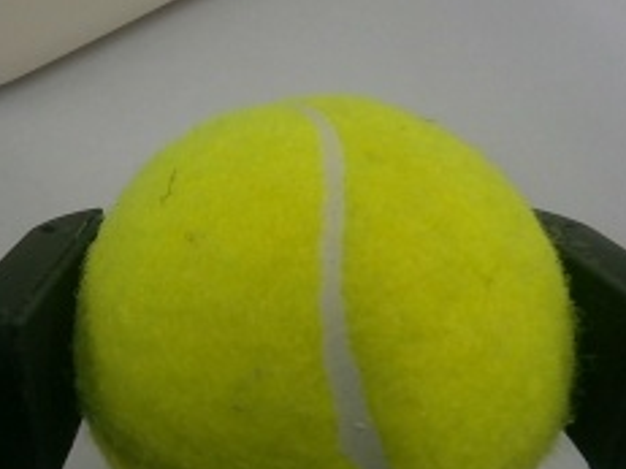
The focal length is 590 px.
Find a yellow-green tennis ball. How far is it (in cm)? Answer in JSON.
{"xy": [323, 342], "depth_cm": 6.2}
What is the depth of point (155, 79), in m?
0.201
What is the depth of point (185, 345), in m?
0.065
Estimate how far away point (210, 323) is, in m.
0.065
